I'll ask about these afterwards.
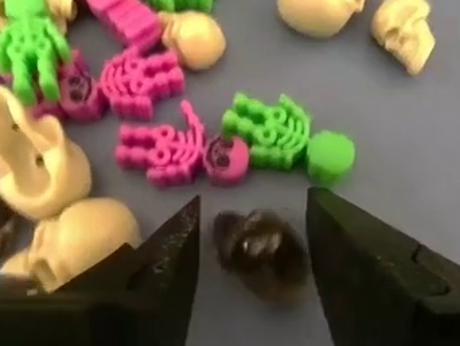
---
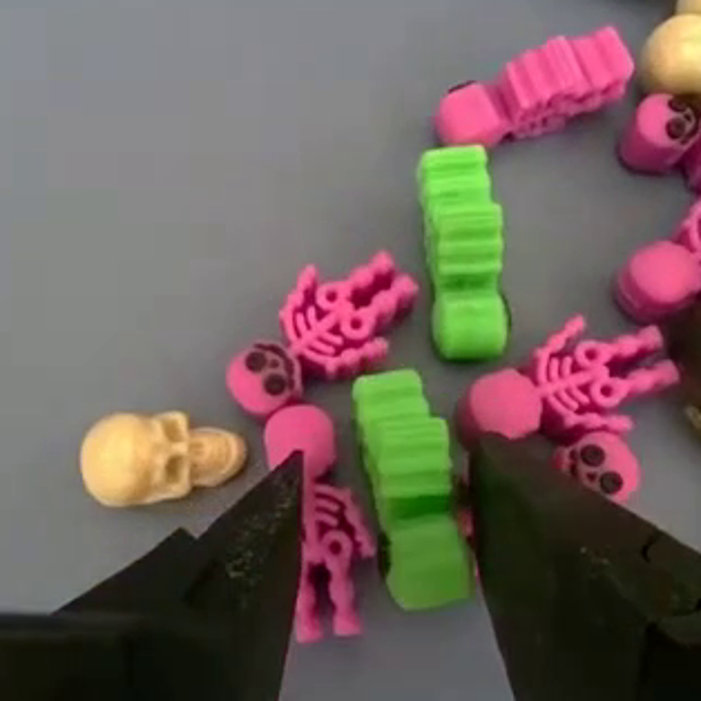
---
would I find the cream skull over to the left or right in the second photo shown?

Left.

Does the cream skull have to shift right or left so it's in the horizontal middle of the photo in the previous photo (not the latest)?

Left.

